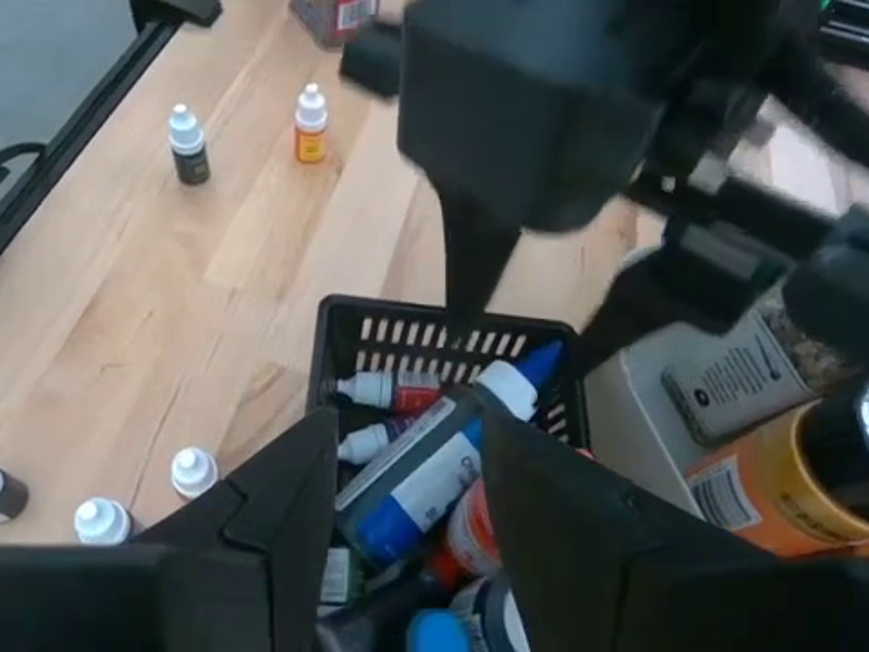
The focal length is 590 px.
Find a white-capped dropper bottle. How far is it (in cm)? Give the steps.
Pixel: (312, 102)
Endpoints: (311, 84), (311, 162)
Size in the image = 162 - 84 = 78 px
True size: about 4.5 cm
Distance from the camera = focal length * true size / size in the image = 590 * 4.5 / 78 = 34.0 cm
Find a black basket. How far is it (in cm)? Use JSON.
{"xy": [377, 335], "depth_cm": 25.9}
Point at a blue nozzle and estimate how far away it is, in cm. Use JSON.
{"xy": [538, 363], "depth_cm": 24.6}
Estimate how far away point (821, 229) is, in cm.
14.1
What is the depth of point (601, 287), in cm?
33.8
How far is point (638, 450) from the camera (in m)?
0.24
